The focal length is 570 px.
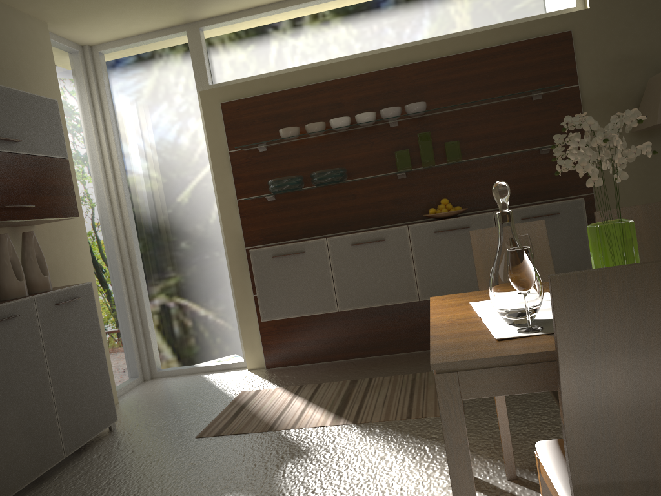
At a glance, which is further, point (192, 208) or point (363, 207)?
point (192, 208)

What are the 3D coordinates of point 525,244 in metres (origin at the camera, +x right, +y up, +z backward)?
(0.68, 0.01, -2.00)

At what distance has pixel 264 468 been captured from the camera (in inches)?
113

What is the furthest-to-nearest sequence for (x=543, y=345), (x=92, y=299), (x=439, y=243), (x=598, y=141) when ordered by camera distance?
(x=439, y=243) → (x=92, y=299) → (x=598, y=141) → (x=543, y=345)

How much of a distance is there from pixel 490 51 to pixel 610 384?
3672 mm

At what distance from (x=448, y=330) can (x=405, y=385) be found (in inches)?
84.4

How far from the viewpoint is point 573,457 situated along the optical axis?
1222mm

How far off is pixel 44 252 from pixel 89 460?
1.46m

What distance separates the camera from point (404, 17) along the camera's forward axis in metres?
4.56

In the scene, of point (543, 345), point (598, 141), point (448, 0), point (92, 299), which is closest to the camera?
point (543, 345)

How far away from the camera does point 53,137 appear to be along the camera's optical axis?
369cm

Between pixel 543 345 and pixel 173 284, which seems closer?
pixel 543 345

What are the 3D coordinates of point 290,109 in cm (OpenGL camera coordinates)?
(-33, 112, -462)

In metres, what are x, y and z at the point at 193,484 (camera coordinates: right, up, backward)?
(-0.68, -1.17, -2.83)

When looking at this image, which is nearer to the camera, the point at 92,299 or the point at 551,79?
the point at 92,299

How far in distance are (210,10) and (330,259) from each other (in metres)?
2.26

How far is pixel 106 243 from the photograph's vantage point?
194 inches

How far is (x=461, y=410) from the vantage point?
1453 mm

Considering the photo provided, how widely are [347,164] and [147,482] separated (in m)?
2.71

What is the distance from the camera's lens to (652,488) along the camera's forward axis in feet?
3.92

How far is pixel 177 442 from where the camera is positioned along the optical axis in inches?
136

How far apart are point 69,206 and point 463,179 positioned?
9.31 feet

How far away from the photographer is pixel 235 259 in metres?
4.85
